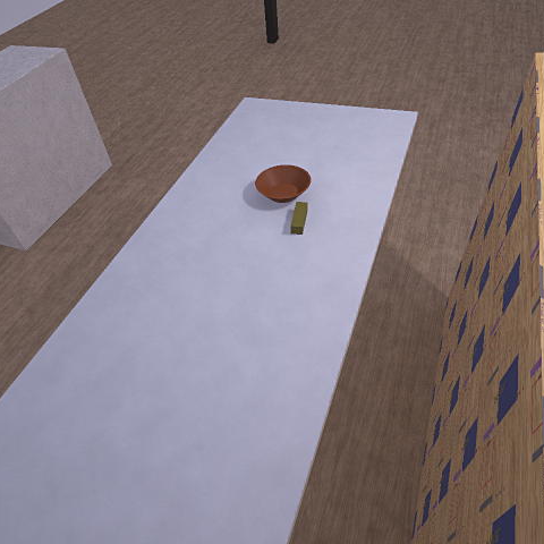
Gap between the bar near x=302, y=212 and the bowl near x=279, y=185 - 0.5 in
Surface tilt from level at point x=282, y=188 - 2°
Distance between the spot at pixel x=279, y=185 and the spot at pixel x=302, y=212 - 5.9 in
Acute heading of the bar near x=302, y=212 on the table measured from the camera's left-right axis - 79°
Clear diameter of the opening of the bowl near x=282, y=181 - 5.1 in
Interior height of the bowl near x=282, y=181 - 1.4 in
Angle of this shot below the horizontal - 48°
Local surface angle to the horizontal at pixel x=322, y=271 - 0°
